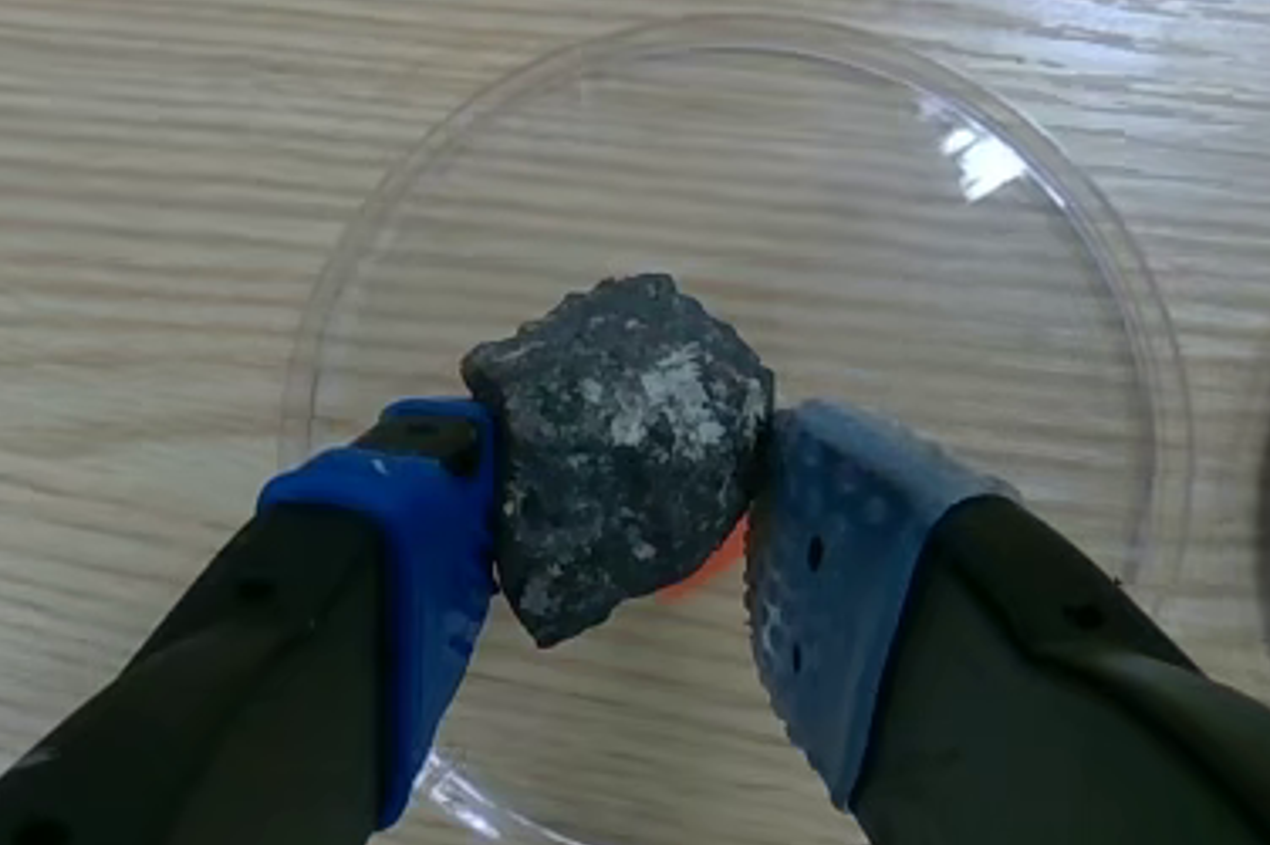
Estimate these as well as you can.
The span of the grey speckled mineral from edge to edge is 2.8cm.
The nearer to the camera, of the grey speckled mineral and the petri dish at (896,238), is the grey speckled mineral.
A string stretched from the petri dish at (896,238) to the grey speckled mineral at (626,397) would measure 4.2cm.
